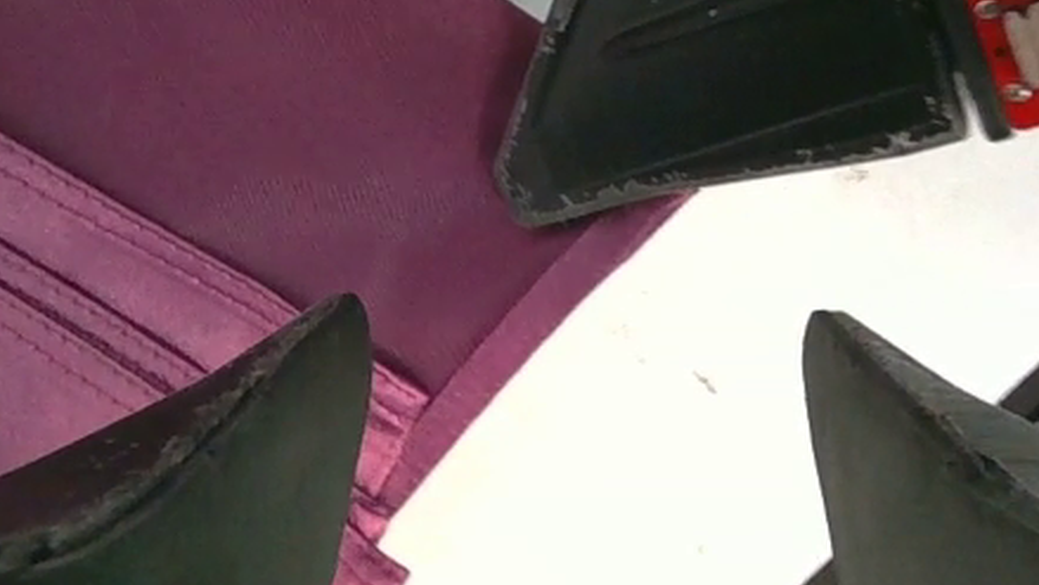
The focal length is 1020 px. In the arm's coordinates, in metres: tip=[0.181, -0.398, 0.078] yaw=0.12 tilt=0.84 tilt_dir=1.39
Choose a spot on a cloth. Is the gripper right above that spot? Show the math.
Cloth: at (17, 29)
Spot straight below the gripper: (486, 280)
Offset right in the picture ~ -0.084 m
Offset up in the picture ~ 0.049 m
Picture right, in the arm's axes = (cos(yaw), sin(yaw)) = (cos(0.12), sin(0.12)) = (0.993, 0.120)
Picture up, in the arm's axes = (-sin(yaw), cos(yaw)) = (-0.120, 0.993)
Move = offset right * picture right + offset up * picture up = -0.084 * (0.993, 0.120) + 0.049 * (-0.120, 0.993) = (-0.089, 0.039) m
Target = tip + move = (0.181, -0.398) + (-0.089, 0.039) = (0.092, -0.359) m
Length of the move = sqrt((-0.089)**2 + 0.039**2) = 0.097 m
Lined up (within 0.02 m)? 0.097 >= 0.02, so no
